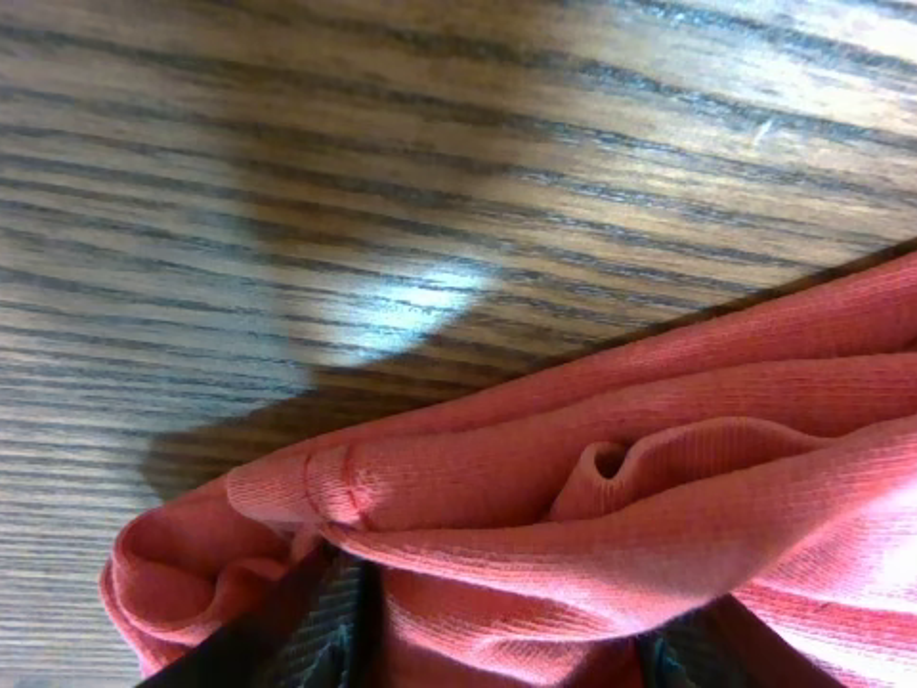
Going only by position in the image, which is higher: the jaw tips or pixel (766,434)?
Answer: Pixel (766,434) is higher in the image.
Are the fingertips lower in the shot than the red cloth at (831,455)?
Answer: Yes.
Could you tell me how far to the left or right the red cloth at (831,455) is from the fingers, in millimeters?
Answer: Lining my fingers up with the red cloth at (831,455) takes a sideways move of 34 mm right.
